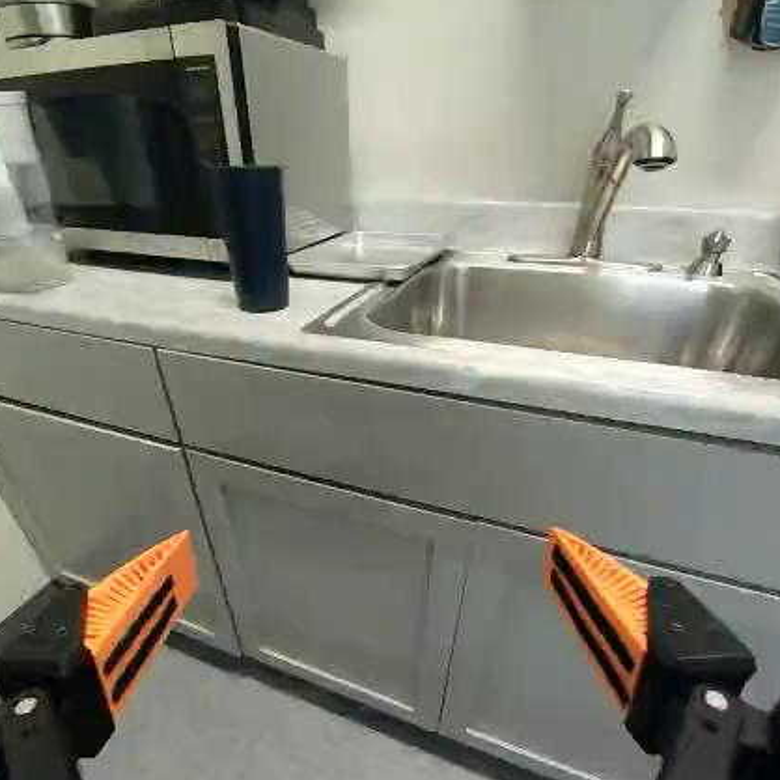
Project the centers of the dark cup and the faucet onto the image's horizontal axis. Which end of the resulting interval, right or left, comes from the dark cup?
left
Scanning sideways across the image, starting from which edge, left or right, would the dark cup turn up sooner?
left
